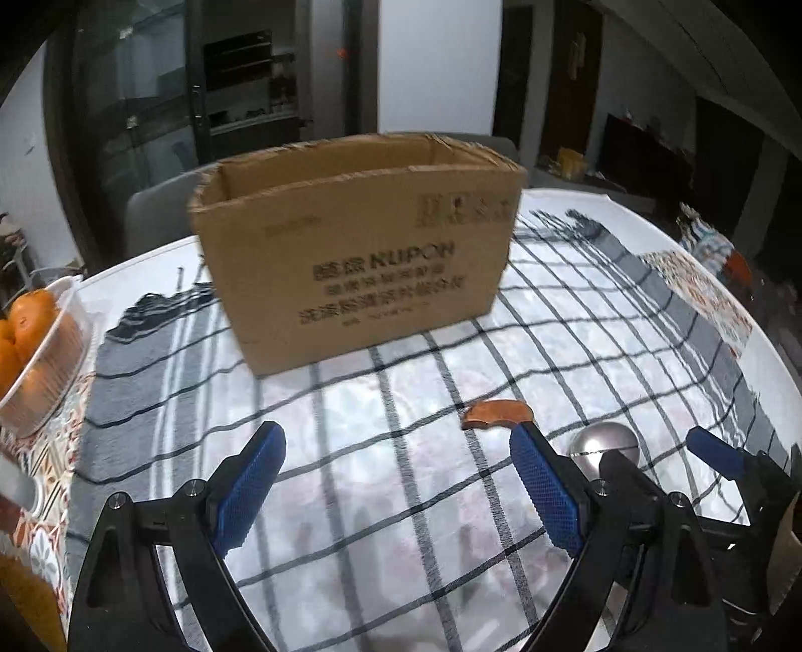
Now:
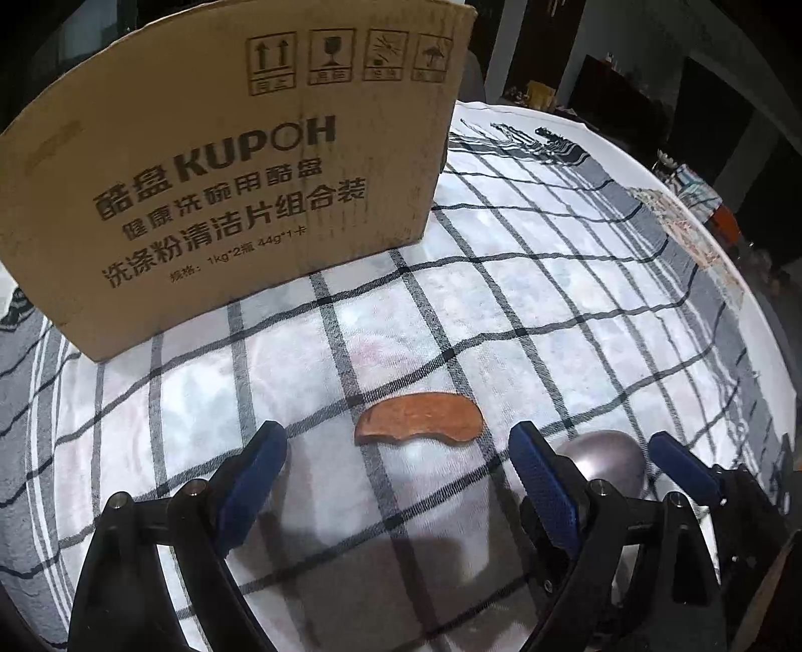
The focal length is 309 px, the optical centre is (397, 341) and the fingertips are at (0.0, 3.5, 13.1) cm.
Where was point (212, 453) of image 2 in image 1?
[368, 436]
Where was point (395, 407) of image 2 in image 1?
[483, 407]
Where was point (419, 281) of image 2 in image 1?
[491, 338]
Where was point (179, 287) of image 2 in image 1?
[343, 331]
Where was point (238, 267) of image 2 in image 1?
[383, 324]
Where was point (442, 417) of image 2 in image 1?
[511, 413]
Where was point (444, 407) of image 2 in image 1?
[512, 407]
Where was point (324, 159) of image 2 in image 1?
[445, 265]
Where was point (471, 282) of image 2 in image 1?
[522, 339]
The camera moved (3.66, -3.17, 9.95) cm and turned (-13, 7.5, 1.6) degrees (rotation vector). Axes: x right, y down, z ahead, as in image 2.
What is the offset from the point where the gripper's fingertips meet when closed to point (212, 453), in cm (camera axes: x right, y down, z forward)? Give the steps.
Same point in image 1: (368, 436)
Lens distortion: too large to triangulate
Depth by eye ≈ 11.5 cm
Right of the camera ≈ -8.4 cm
Down from the camera ≈ 5.1 cm
From the fingertips = (right, down, depth) - fingertips = (-8.4, 5.1, 11.5) - (0.0, 3.5, 13.1) = (-8.4, 1.6, -1.6) cm
Between the fingers? no
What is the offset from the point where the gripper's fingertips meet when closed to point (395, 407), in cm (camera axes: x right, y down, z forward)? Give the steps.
Same point in image 1: (483, 407)
Lens distortion: small
With the camera's turn undone = (483, 407) rotated by (13, -7.5, -1.6) degrees = (440, 333)
Disparity in y = 333 - 407 = -74 px
Pixels from centre = 333 - 341 = -8 px
Depth = (focal length · move down - pixels from centre · move ahead) / disparity = (309 · (-3.17) - (-8) · 9.95) / (-74) = (-979.53 - (-79.6)) / (-74) = -899.93 / (-74) = 12.2 cm
Right of the camera = (x - centre x) · depth / focal length = (395 - 397) · 12.2 / 309 = -0.1 cm
Down from the camera = (y - centre y) · depth / focal length = (407 - 341) · 12.2 / 309 = 2.6 cm
From the fingertips = (right, down, depth) - fingertips = (-0.1, 2.6, 12.2) - (0.0, 3.5, 13.1) = (-0.1, -0.9, -0.9) cm
Between the fingers? yes
